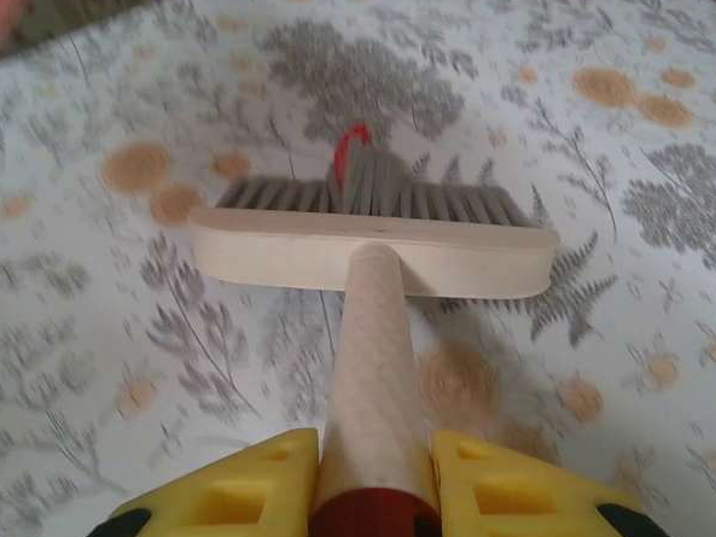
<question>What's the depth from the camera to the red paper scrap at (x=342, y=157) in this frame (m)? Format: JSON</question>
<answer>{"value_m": 0.257}</answer>
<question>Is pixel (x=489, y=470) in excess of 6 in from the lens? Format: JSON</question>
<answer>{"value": false}</answer>
